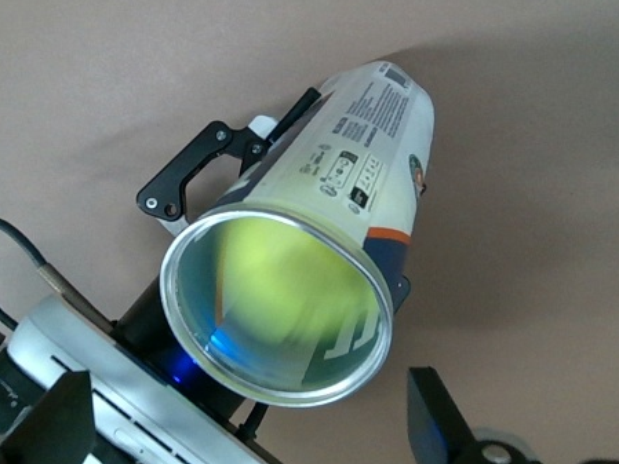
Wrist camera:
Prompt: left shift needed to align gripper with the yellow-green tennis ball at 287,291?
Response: no

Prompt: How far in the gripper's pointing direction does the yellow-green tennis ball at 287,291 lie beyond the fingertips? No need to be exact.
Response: ~0.04 m

